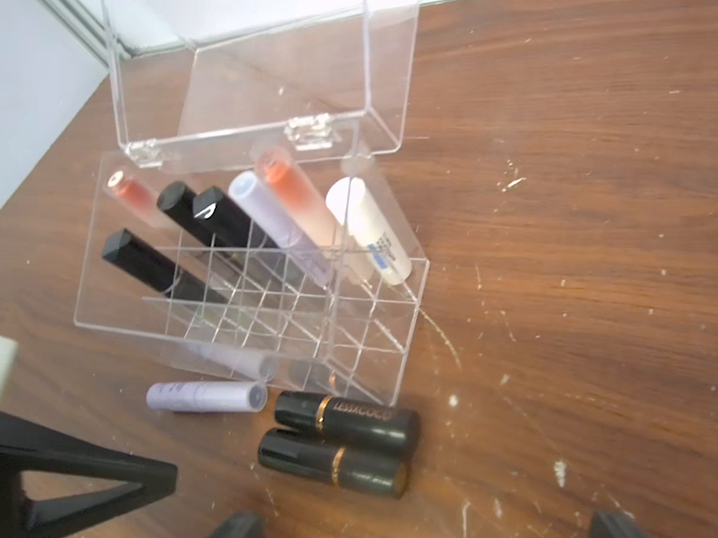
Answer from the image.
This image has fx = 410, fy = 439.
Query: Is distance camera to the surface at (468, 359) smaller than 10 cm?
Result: no
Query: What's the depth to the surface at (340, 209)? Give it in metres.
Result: Estimated at 0.214 m.
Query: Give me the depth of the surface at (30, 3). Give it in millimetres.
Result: It's about 653 mm away.
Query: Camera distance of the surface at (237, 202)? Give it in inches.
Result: Maybe 9.1 in.
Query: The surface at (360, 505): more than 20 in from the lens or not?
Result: no
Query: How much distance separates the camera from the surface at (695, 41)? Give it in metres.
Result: The depth is 0.259 m.
